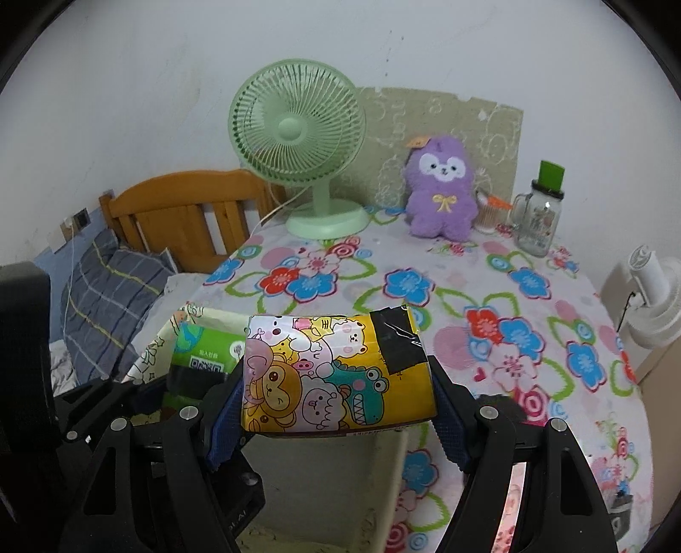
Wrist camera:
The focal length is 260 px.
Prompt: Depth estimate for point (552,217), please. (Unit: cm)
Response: Roughly 35.4 cm.

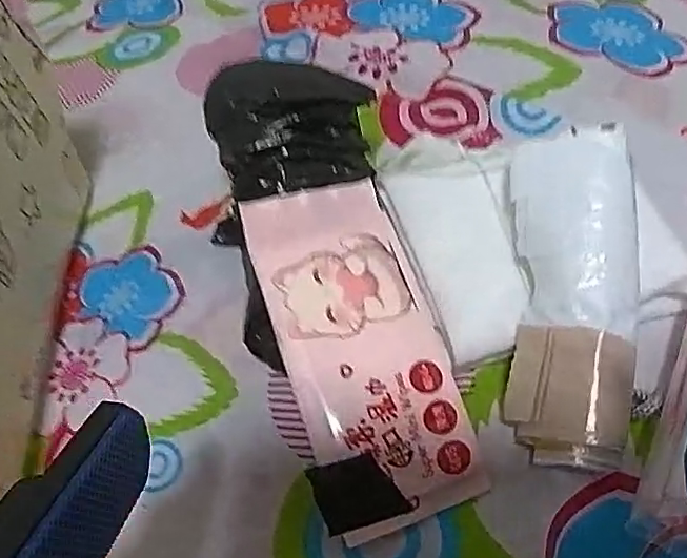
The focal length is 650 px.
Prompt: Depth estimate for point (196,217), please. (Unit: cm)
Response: Roughly 23.1 cm.

